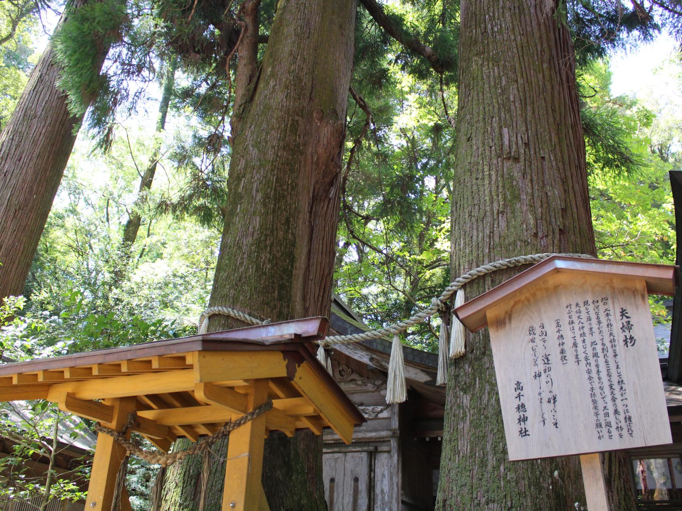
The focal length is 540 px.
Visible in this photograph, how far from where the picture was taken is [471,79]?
10.9 ft

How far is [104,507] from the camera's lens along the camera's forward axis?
251 cm

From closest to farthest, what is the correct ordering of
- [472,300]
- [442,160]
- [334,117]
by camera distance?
[472,300], [334,117], [442,160]

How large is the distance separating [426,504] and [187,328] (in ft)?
12.0

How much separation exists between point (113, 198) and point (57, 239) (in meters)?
2.03

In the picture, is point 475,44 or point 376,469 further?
point 376,469

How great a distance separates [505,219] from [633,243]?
8980 mm

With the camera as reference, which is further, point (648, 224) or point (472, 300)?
point (648, 224)

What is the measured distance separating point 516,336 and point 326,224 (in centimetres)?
252

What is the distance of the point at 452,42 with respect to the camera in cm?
641

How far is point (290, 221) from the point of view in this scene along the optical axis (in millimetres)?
3916

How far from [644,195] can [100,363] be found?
38.5ft

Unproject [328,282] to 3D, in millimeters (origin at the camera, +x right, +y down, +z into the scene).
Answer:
(-103, 222, 4431)

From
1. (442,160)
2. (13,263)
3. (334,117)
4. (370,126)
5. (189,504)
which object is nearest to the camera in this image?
(189,504)

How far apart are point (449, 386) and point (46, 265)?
12.3m

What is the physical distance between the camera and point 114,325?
507 cm

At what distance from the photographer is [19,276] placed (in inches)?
227

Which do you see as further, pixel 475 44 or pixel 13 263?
pixel 13 263

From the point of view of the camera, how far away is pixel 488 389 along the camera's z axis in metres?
2.41

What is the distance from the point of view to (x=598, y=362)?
75.0 inches

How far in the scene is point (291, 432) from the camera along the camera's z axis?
2.94 meters

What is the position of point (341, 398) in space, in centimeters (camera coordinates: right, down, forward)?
(0, 75, 285)

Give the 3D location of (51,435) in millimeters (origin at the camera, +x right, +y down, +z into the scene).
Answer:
(-2422, 1504, 4559)
